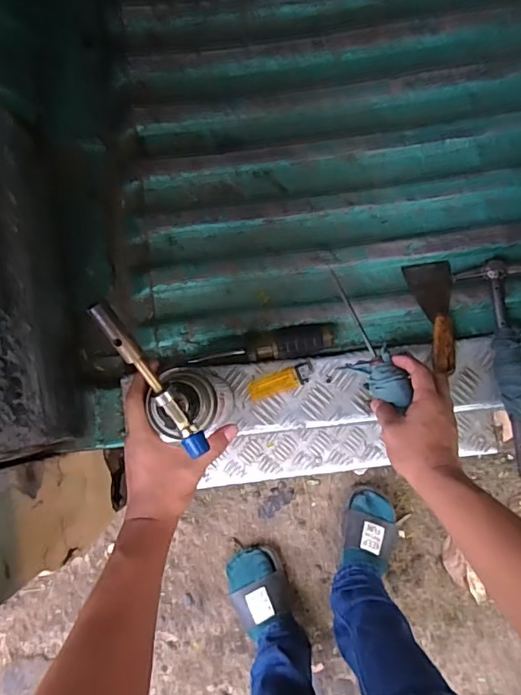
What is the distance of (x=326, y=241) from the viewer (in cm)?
66.2

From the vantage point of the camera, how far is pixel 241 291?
653mm

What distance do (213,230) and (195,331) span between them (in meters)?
0.130

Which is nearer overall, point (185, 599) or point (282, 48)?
point (282, 48)

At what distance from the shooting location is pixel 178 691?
103.6cm

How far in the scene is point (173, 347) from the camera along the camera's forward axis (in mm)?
649

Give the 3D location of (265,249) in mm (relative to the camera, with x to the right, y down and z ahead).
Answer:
(6, -125, 661)

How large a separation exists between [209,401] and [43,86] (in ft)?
1.490

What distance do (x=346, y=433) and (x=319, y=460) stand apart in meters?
0.064

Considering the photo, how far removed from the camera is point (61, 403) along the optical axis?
1.862 ft

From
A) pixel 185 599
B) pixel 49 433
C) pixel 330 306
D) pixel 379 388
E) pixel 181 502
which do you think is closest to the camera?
pixel 181 502

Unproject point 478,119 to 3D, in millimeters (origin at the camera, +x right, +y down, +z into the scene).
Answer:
(275, -288, 654)

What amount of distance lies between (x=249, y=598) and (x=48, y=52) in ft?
3.140

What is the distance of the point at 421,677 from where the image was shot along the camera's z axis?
75.6cm

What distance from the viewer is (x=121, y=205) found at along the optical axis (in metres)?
0.659

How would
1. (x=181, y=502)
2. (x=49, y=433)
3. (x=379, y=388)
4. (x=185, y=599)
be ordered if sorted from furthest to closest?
(x=185, y=599)
(x=379, y=388)
(x=49, y=433)
(x=181, y=502)

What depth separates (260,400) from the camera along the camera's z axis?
0.631 m

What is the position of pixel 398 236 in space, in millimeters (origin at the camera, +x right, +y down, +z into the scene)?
(177, -142, 664)

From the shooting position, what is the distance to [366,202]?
661mm

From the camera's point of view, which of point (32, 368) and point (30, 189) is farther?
point (30, 189)

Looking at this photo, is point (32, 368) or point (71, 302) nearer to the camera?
point (32, 368)

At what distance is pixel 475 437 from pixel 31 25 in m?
0.871

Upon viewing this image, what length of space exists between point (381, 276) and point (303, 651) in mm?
711
